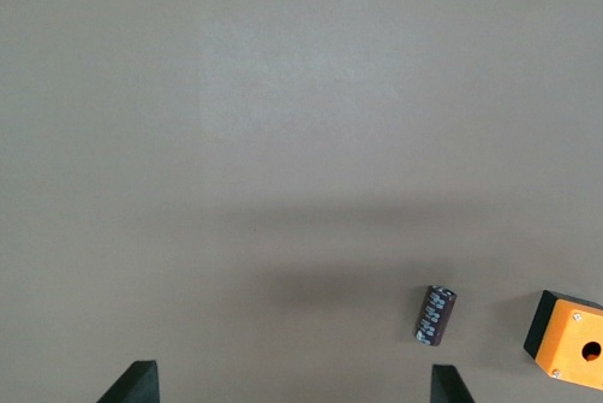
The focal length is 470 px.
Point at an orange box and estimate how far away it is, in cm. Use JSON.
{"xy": [578, 341], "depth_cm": 47.9}
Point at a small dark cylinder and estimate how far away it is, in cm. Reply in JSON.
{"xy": [434, 315], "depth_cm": 51.2}
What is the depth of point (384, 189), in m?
0.513
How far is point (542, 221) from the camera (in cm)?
52.3
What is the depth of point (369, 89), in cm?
49.6
